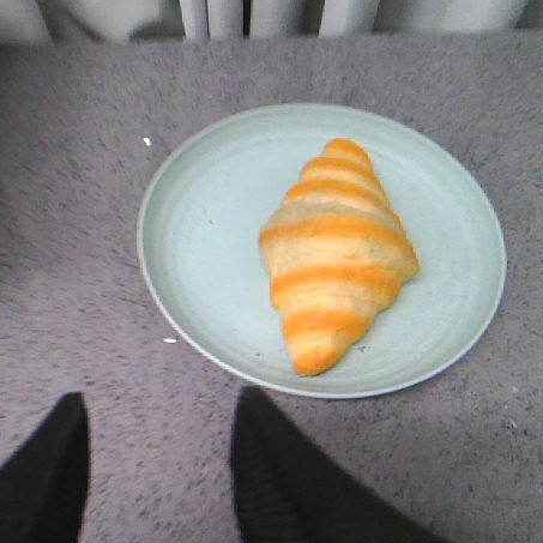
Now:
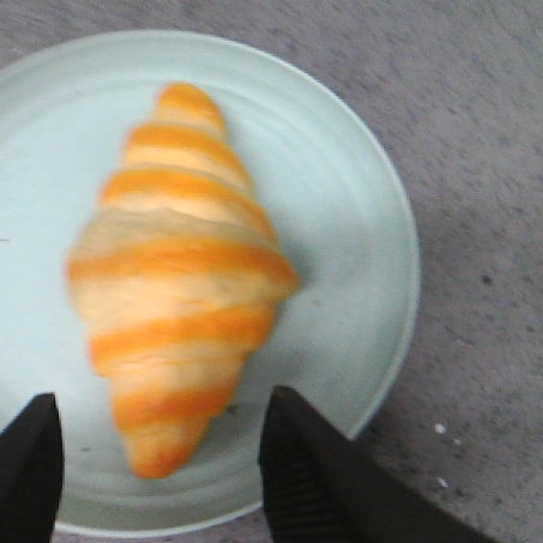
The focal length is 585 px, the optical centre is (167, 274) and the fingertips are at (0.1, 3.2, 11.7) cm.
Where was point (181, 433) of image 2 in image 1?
[333, 342]
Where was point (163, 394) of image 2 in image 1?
[324, 312]
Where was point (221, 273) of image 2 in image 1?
[370, 241]
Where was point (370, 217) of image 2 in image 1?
[472, 240]
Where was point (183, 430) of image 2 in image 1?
[334, 340]
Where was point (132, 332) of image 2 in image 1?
[307, 271]
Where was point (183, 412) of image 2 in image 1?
[336, 327]
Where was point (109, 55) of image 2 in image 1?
[294, 118]
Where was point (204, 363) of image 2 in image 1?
[353, 299]
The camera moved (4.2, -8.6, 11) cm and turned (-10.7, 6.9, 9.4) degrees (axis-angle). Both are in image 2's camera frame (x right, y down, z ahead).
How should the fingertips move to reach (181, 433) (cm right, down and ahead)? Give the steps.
In image 1: (333, 342)
Lens distortion: small
Corrected for the turn = (333, 342) rotated by (10.7, -6.9, -9.4) degrees = (259, 211)
Disparity in y = 211 − 433 = -222 px
Pixels from centre = 211 − 274 = -63 px
Depth = (focal length × move down − pixels from centre × move ahead) / disparity = (585 × (-8.6) − (-63) × 11) / (-222) = (-5031 − (-693)) / (-222) = -4338 / (-222) = 19.5 cm
Right of the camera = (x − centre x) × depth / focal length = (181 − 167) × 19.5 / 585 = 0.5 cm
Down from the camera = (y − centre y) × depth / focal length = (433 − 274) × 19.5 / 585 = 5.3 cm
From the fingertips = (right, down, depth) − fingertips = (0.5, 5.3, 19.5) − (0.1, 3.2, 11.7) = (0.4, 2.1, 7.8) cm
Is that point where the fingertips would close? no
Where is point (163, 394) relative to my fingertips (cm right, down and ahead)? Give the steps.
In image 1: (324, 312)
Lens distortion: small
Corrected for the turn = (324, 312) rotated by (10.7, -6.9, -9.4) degrees = (247, 183)
Disparity in y = 183 − 394 = -211 px
Pixels from centre = 183 − 274 = -91 px
Depth = (focal length × move down − pixels from centre × move ahead) / disparity = (585 × (-8.6) − (-91) × 11) / (-211) = (-5031 − (-1001)) / (-211) = -4030 / (-211) = 19.1 cm
Right of the camera = (x − centre x) × depth / focal length = (163 − 167) × 19.1 / 585 = -0.1 cm
Down from the camera = (y − centre y) × depth / focal length = (394 − 274) × 19.1 / 585 = 3.9 cm
From the fingertips = (right, down, depth) − fingertips = (-0.1, 3.9, 19.1) − (0.1, 3.2, 11.7) = (-0.2, 0.7, 7.4) cm
Is that point where the fingertips would close? no
